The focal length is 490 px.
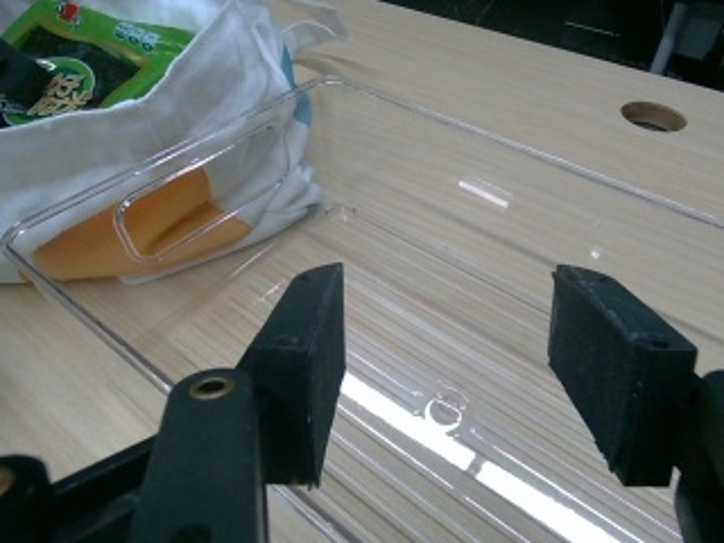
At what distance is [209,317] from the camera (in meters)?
0.237

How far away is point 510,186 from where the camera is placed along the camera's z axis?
0.302 metres

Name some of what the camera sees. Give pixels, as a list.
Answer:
- clear tray (471, 451)

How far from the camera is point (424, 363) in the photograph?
21.4 centimetres

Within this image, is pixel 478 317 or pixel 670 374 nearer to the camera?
pixel 670 374

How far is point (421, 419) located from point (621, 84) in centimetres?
36.2

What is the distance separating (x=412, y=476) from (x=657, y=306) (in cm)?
14.9

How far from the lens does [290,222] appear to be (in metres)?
0.276

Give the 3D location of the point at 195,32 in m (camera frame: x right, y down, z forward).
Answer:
(-0.096, -0.140, 0.295)

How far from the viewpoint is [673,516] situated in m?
0.161

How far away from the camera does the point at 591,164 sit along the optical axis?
31.9cm

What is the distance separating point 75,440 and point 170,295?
0.076 m

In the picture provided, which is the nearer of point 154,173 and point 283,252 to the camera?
point 154,173

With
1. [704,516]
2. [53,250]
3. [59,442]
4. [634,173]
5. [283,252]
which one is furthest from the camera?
[634,173]

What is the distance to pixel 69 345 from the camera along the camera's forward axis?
0.753ft

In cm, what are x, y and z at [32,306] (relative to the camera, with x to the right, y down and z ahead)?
(-15.6, 1.7, 24.7)

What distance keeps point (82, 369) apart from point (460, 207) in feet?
0.682

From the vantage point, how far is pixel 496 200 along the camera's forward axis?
294mm
